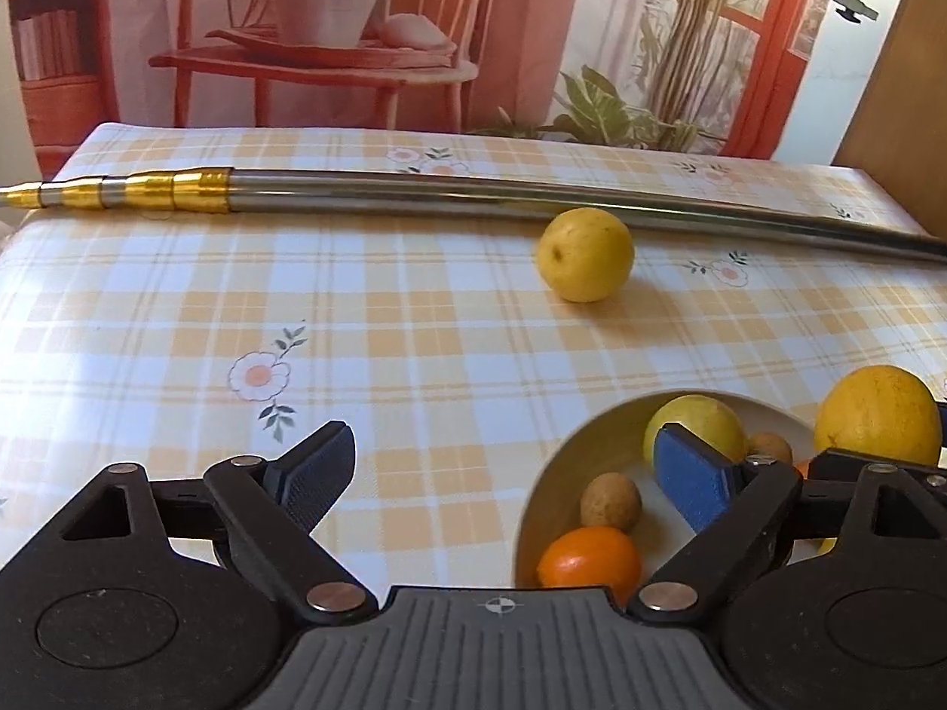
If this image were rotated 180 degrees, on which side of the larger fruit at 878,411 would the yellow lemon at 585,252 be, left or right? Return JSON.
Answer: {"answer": "right"}
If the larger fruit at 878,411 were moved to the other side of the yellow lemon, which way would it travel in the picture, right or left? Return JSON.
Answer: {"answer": "left"}
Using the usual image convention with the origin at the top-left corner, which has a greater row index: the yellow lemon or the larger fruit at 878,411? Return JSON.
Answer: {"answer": "the larger fruit"}
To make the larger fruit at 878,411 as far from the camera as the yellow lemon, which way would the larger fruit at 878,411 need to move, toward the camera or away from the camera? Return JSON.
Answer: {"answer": "away from the camera"}
